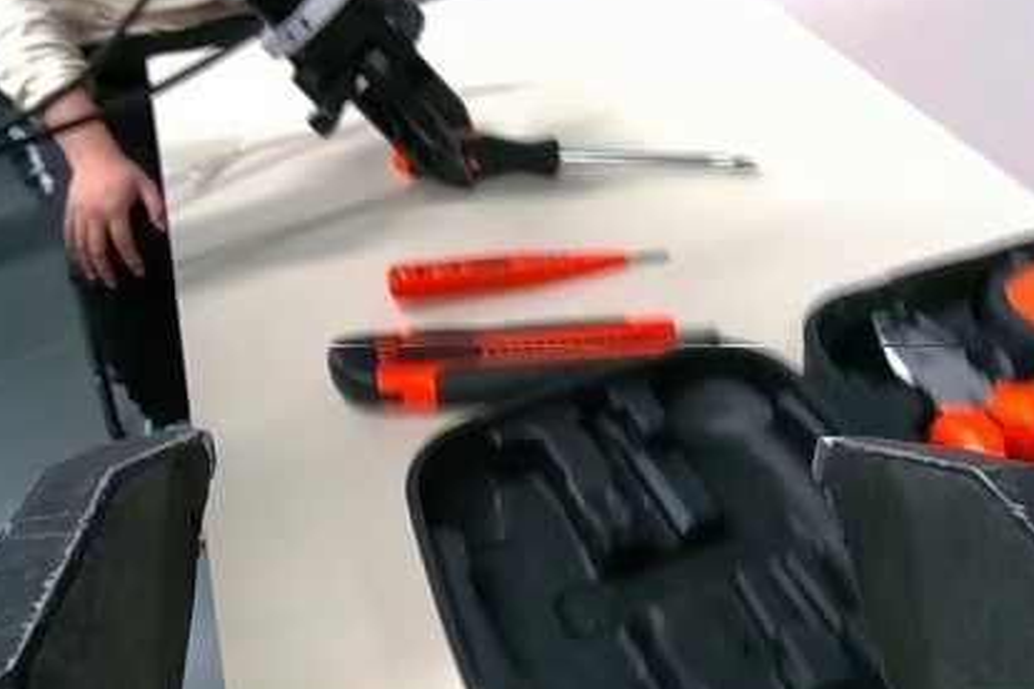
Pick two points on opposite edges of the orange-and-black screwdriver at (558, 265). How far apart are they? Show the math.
Real size ≈ 12.0 cm
Opposite edges: (388, 284), (669, 254)
Size in pixels = √((669 - 388)² + (284 - 254)²) = 283 px
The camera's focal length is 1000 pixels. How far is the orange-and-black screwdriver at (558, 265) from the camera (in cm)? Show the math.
Distance from the camera = focal length · real size / size in pixels = 1000 · 12.0 / 283 = 42.4 cm
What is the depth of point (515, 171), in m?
0.474
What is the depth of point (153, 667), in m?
0.080
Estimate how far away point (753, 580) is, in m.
0.279
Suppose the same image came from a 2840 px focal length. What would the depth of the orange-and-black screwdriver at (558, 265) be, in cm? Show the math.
Distance from the camera = focal length · real size / size in pixels = 2840 · 12.0 / 283 = 120.4 cm
